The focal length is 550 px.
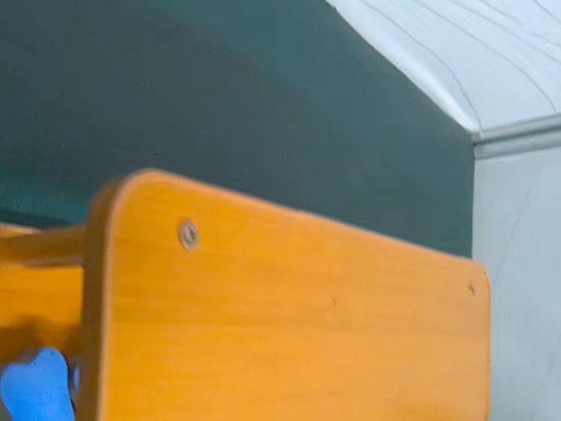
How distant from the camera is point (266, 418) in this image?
7.21 inches

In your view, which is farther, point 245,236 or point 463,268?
point 463,268

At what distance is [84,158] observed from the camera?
301mm

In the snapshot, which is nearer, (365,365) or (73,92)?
(365,365)

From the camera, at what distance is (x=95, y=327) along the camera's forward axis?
0.134 m

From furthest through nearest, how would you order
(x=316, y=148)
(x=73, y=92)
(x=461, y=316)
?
1. (x=316, y=148)
2. (x=461, y=316)
3. (x=73, y=92)

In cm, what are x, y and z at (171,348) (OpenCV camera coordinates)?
(-3.0, 3.6, 15.1)

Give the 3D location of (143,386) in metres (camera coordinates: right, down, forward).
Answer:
(-0.036, 0.044, 0.141)

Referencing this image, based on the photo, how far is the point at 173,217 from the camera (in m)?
0.156

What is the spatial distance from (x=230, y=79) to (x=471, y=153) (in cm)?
47.0

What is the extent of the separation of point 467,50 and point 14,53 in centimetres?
49.2

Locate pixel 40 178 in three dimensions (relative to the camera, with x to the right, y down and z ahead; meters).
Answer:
(-0.125, -0.017, 0.275)

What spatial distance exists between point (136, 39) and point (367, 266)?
197 mm

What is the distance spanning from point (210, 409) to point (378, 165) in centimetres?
45.7

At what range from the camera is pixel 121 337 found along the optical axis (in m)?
0.137

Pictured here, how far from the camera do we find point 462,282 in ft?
1.077

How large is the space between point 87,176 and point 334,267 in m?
0.154

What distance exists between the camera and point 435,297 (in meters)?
0.298

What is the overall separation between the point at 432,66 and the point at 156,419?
0.585m

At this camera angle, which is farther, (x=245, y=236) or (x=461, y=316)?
(x=461, y=316)

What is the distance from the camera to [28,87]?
27.5 cm

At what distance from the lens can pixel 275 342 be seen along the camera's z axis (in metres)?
0.190

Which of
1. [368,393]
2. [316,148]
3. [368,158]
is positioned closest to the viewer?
[368,393]
